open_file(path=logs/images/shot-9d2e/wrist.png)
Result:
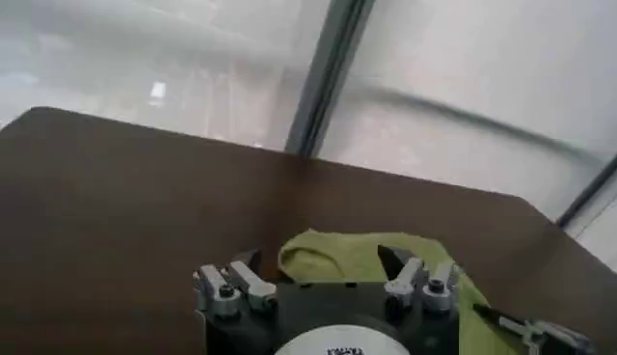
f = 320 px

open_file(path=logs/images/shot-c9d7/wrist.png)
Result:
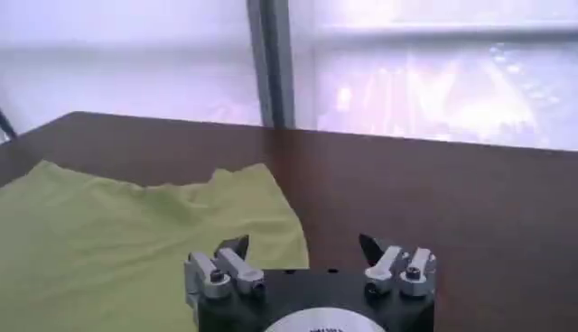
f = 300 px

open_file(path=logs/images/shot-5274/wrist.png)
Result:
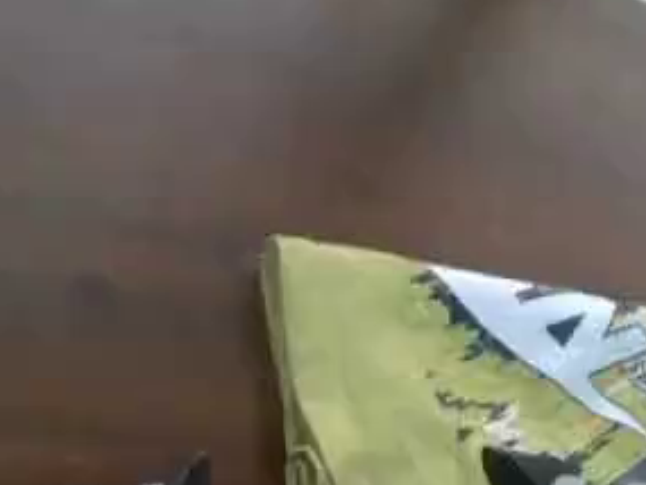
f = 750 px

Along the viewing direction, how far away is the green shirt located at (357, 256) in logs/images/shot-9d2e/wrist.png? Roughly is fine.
43 cm
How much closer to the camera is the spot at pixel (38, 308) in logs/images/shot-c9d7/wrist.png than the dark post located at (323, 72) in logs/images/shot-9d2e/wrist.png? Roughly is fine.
49 cm
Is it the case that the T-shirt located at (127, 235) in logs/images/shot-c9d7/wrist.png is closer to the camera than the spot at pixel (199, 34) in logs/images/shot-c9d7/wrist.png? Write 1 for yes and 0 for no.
1
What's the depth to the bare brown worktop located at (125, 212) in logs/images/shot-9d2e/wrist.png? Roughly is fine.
41 cm
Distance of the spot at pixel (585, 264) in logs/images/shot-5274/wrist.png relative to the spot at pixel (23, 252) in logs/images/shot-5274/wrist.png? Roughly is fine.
28 cm
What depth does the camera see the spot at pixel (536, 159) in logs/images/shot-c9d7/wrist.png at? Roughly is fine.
48 cm
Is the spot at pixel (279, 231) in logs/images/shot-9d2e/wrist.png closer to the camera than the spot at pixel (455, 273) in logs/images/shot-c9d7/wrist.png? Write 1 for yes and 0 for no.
0
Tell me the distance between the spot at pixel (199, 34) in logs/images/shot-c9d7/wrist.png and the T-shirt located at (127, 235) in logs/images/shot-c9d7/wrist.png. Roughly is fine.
55 cm
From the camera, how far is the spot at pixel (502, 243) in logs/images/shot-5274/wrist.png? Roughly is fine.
37 cm
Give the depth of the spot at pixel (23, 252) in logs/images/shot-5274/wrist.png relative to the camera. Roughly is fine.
26 cm
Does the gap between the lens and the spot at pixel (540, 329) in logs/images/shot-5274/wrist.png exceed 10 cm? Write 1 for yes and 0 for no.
1
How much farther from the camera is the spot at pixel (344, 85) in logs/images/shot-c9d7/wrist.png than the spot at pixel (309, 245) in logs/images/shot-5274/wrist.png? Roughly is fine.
41 cm
